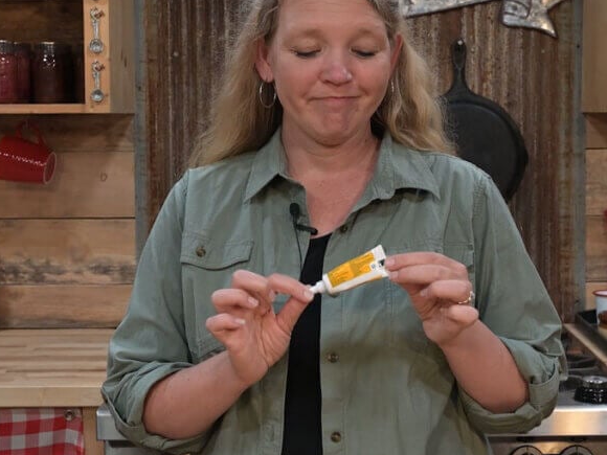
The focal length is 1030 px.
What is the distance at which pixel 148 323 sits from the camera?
4.35 feet

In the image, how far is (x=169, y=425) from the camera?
1.28 metres

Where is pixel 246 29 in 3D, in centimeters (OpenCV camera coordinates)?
(-8, -27, 138)

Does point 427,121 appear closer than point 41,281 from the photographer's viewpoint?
Yes

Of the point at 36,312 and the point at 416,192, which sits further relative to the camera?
the point at 36,312

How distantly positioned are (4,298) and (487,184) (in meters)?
1.55

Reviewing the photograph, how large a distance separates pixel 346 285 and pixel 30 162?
142cm

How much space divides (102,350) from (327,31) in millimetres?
1234

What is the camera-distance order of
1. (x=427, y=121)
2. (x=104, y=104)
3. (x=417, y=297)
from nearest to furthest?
(x=417, y=297) → (x=427, y=121) → (x=104, y=104)

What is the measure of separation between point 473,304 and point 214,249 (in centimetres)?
34

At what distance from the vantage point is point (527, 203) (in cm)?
247

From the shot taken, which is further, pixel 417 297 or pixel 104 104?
pixel 104 104

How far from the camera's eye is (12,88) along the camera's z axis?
224cm

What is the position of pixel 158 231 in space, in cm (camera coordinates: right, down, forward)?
(-19, 1, 138)

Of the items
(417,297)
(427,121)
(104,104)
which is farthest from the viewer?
(104,104)

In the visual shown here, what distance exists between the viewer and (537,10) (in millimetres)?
2412

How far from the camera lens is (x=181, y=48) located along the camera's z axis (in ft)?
8.06

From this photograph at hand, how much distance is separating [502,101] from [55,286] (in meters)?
1.18

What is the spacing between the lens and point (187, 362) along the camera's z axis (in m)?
1.36

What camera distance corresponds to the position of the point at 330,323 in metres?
1.27

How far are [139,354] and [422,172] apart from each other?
0.43 m

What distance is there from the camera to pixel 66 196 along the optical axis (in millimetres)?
2519

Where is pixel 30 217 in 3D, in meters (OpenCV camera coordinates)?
(-0.66, -0.03, 2.53)
